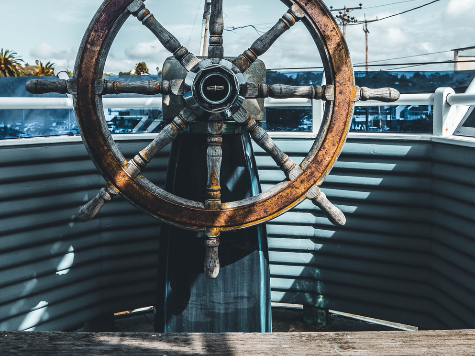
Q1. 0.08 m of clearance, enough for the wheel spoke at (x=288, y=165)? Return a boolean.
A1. True

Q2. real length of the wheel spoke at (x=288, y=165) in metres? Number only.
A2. 0.45

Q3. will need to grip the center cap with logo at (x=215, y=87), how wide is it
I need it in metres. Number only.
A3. 0.15

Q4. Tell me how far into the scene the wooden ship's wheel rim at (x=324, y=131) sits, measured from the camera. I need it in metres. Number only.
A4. 1.52

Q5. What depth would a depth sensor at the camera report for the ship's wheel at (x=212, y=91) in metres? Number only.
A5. 1.46

